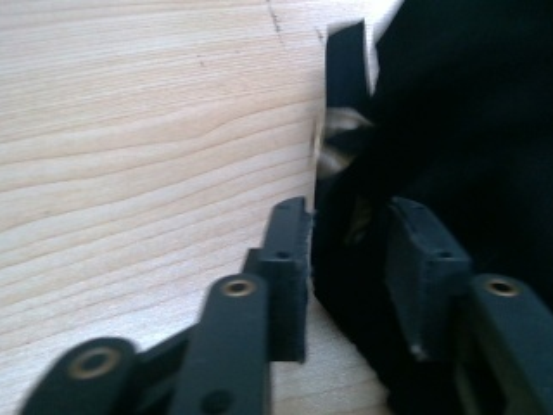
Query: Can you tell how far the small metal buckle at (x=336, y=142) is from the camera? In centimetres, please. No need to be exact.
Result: 10 centimetres
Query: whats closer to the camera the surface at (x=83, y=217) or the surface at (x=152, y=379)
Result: The surface at (x=152, y=379)
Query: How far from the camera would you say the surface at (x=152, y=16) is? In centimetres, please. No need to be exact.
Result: 21 centimetres
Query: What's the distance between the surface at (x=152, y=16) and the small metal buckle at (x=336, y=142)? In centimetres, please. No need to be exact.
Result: 16 centimetres
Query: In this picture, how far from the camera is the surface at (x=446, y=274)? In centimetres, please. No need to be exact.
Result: 7 centimetres
